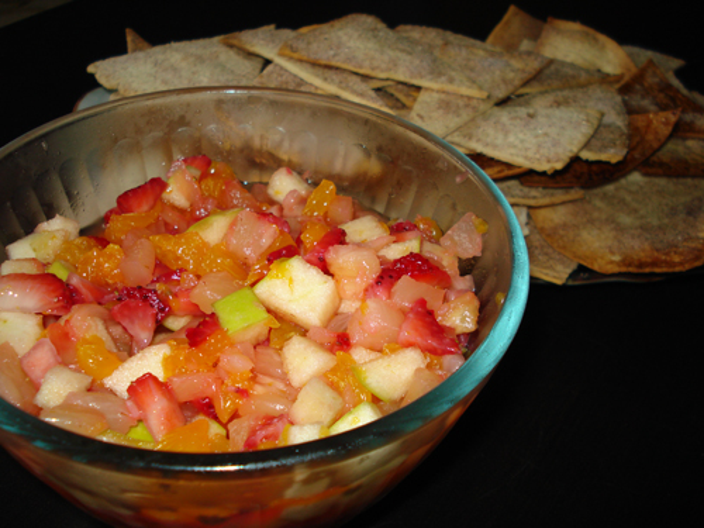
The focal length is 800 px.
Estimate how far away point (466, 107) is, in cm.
37.7
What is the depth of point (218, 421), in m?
0.212
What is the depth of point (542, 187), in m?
0.381
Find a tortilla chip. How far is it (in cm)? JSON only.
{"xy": [378, 54], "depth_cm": 39.4}
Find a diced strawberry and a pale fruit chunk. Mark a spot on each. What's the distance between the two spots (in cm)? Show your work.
Diced strawberry: pixel (156, 406), depth ≈ 20.5 cm
Pale fruit chunk: pixel (299, 293), depth ≈ 22.9 cm
Offset in the image plane ≈ 4.5 cm
Depth offset = 22.9 − 20.5 = 2.4 cm
Total distance = √(offset in the image plane² + depth offset²) = √(4.5² + 2.4²) = 5.1 cm
